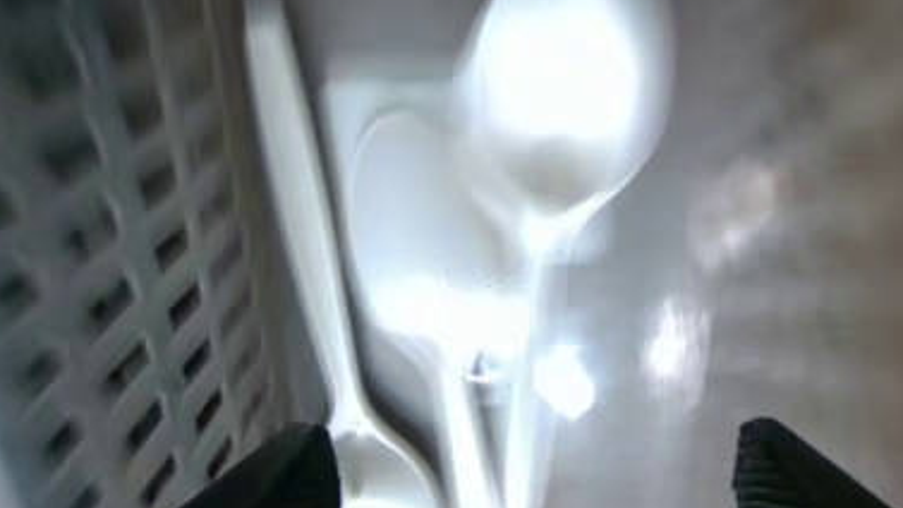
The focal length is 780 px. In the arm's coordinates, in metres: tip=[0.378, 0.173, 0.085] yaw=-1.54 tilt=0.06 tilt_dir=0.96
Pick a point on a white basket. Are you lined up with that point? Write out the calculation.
White basket: at (75, 250)
Spot straight below the gripper: (542, 215)
Gap right in the image: about -0.072 m
Gap up in the image: about 0.014 m (measured in the arm's xy plane; from this camera angle, the point appears below the landing spot)
Image right, in the arm's axes = (cos(yaw), sin(yaw)) = (cos(-1.54), sin(-1.54)) = (0.031, -1.000)
Image up, in the arm's axes = (-sin(yaw), cos(yaw)) = (1.000, 0.031)
Move = gap right * image right + gap up * image up = -0.072 * (0.031, -1.000) + 0.014 * (1.000, 0.031) = (0.012, 0.072) m
New position = tip + move = (0.378, 0.173) + (0.012, 0.072) = (0.390, 0.245) m
Distance to move = sqrt(0.012^2 + 0.072^2) = 0.073 m
Lined up (within 0.02 m)? 0.073 >= 0.02, so no
